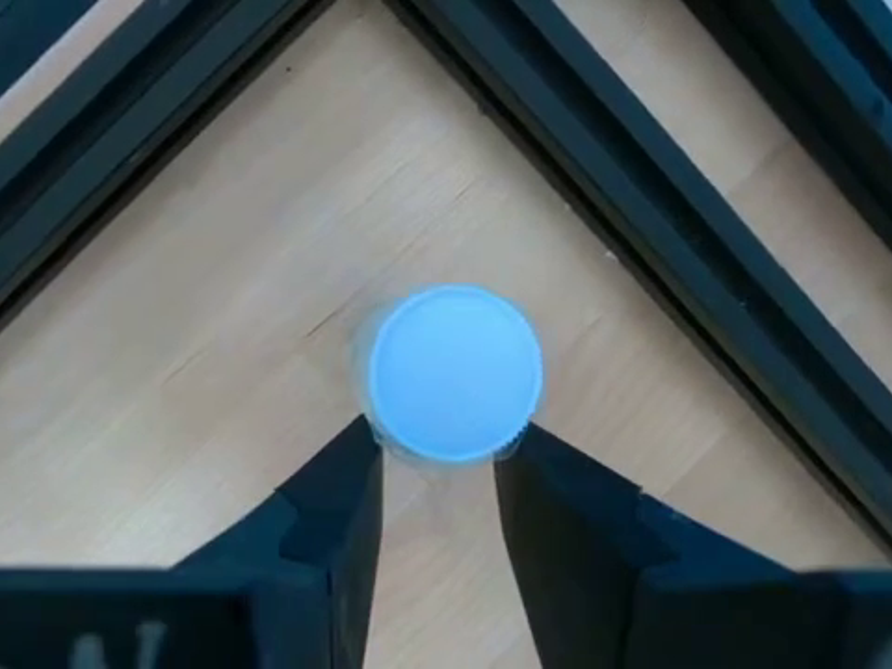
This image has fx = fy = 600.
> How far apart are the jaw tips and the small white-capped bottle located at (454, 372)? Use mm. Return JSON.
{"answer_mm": 28}
